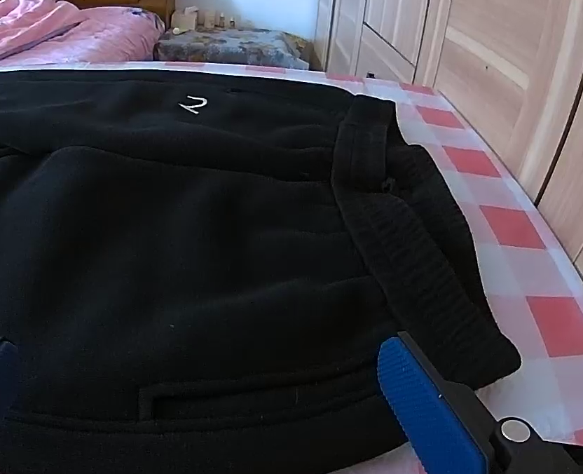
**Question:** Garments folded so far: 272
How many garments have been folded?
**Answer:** 272 garments

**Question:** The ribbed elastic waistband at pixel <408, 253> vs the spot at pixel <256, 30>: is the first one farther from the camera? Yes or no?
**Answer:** no

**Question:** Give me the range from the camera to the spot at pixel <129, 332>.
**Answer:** 8.1 inches

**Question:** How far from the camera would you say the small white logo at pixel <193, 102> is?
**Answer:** 17.0 inches

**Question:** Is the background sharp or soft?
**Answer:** Somewhat soft

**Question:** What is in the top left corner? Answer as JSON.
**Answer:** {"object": "pink bedding"}

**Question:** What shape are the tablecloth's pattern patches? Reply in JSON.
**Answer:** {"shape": "square"}

